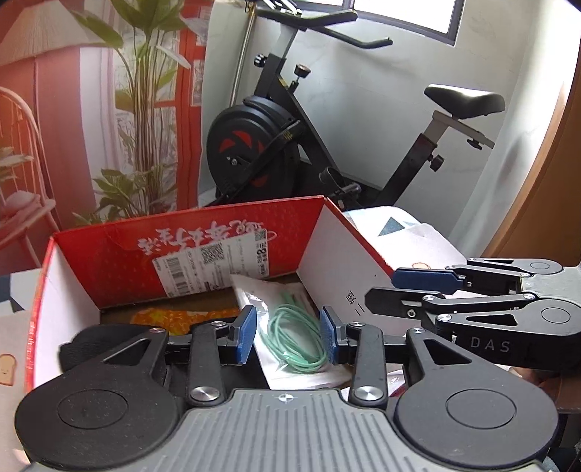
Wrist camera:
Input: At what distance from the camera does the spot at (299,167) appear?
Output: Looks like 1035 mm.
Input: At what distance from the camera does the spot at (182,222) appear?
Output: Looks like 261 mm.
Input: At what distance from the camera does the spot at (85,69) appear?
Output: Looks like 403 mm.
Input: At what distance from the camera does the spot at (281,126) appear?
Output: Looks like 950 mm.
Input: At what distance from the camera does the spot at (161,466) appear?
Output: Looks like 33 mm.
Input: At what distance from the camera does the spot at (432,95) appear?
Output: Looks like 650 mm.
